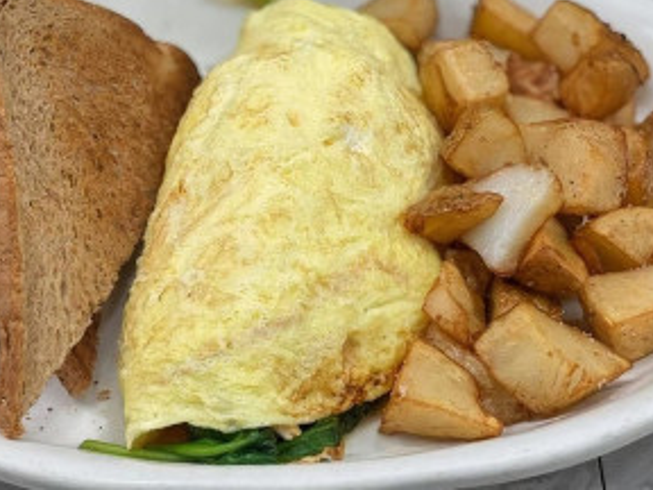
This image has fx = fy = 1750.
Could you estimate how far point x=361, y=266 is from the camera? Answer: 48.3 cm
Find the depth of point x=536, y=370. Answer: 47.3 cm
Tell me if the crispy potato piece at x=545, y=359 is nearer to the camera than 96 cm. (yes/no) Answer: Yes
